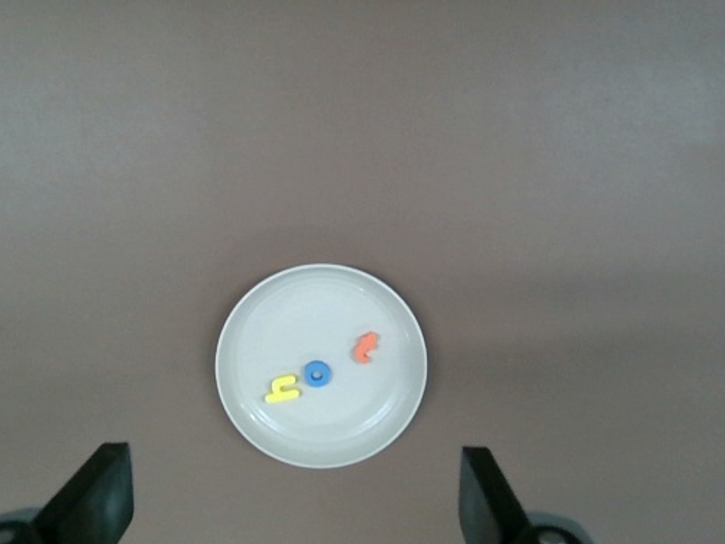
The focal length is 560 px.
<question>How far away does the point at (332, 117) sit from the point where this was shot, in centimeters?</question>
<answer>Approximately 51.2cm.</answer>
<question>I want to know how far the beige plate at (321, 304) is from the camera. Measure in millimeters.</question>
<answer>Approximately 535mm.</answer>
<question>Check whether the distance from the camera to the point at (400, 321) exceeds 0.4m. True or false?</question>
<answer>True.</answer>
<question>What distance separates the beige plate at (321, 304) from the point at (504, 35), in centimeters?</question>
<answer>Approximately 30.1cm.</answer>
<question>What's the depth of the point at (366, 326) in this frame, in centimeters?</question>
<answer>Approximately 54.1cm.</answer>
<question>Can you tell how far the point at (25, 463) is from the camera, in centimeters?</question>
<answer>Approximately 54.1cm.</answer>
